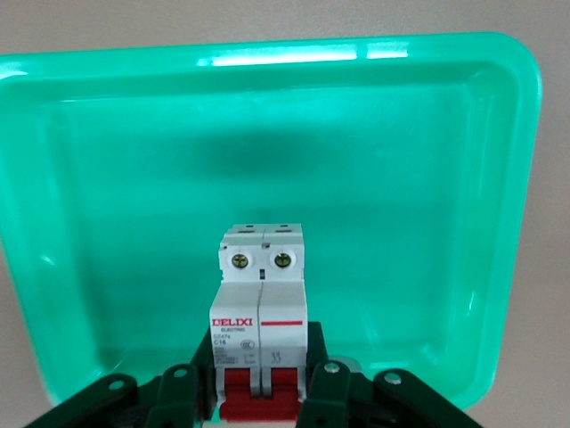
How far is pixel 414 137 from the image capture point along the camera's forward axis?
228mm

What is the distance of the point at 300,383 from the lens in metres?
0.13

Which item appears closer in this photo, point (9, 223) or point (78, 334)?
point (9, 223)

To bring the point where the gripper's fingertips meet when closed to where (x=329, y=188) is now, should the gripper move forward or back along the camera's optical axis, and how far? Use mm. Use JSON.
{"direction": "forward", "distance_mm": 74}

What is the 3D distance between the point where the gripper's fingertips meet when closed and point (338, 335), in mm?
126

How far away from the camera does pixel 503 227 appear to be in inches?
8.78

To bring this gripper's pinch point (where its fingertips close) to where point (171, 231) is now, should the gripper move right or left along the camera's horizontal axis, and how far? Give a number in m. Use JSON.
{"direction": "left", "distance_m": 0.072}

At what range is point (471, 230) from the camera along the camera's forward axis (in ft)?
0.80

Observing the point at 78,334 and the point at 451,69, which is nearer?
the point at 451,69

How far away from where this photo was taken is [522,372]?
285 millimetres

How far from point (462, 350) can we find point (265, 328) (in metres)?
0.21

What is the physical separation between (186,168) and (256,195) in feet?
0.17

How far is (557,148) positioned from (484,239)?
0.08 m

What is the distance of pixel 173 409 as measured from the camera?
0.294 feet

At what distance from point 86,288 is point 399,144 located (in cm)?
25.0

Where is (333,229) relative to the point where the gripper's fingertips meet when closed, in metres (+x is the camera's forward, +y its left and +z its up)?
(0.083, -0.044, 0.050)

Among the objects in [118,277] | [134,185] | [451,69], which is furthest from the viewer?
[118,277]

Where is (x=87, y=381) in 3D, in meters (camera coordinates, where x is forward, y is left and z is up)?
(0.272, 0.159, -0.132)

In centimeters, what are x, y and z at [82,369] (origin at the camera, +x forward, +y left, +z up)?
(26.8, 16.1, -12.1)

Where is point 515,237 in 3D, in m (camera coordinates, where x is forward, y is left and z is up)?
(0.225, -0.150, -0.015)

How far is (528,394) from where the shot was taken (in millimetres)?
292

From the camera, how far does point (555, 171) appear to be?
0.774 ft

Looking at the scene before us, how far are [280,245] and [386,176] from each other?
4.70 inches

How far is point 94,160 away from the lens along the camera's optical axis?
232 mm

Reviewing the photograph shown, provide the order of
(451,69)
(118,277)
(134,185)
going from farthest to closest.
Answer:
(118,277) → (134,185) → (451,69)

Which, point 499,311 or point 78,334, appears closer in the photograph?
point 499,311

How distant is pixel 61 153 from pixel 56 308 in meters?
0.11
